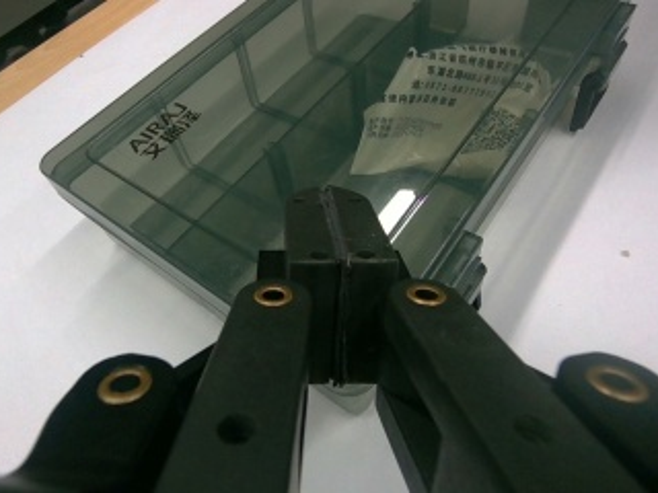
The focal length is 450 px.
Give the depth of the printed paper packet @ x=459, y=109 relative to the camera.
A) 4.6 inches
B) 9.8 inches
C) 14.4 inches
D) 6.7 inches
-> D)
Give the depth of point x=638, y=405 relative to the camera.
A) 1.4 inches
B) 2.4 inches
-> B)
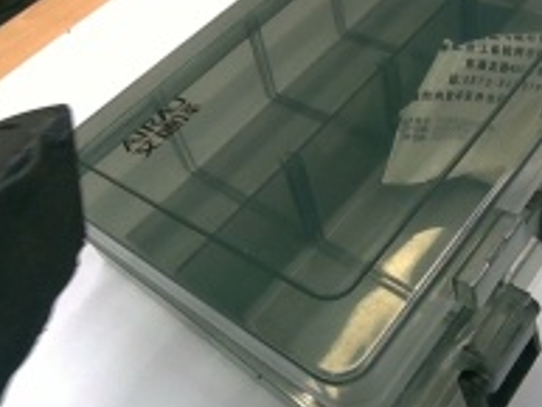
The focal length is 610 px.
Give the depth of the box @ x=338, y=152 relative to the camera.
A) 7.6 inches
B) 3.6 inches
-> A)
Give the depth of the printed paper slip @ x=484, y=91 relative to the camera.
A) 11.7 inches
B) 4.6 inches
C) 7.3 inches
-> C)
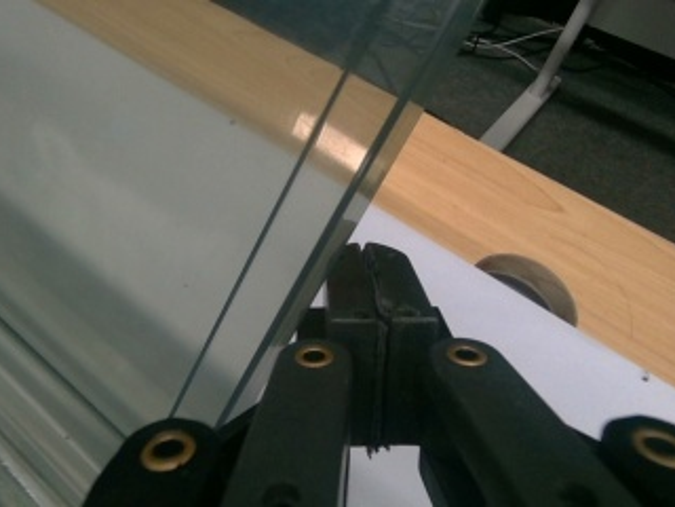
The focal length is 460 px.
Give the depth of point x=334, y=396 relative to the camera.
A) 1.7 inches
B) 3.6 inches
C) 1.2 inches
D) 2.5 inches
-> D)
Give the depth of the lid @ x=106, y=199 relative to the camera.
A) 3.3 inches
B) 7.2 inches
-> B)
